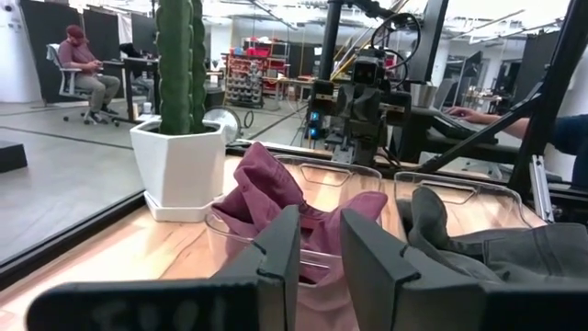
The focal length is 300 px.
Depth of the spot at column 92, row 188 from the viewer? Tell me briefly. Roughly 2.10 meters from the viewpoint.
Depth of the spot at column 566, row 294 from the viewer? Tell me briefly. Roughly 0.04 meters from the viewpoint.
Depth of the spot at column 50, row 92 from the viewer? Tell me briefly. Roughly 3.92 meters from the viewpoint.
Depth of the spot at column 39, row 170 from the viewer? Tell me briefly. Roughly 2.27 meters from the viewpoint.
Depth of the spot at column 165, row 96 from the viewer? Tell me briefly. Roughly 0.41 meters from the viewpoint.
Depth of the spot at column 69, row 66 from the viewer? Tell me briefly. Roughly 3.47 meters from the viewpoint.
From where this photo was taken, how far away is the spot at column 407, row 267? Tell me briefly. Estimated at 0.06 meters.
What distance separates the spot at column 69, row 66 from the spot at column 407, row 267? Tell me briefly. Close to 4.51 meters.
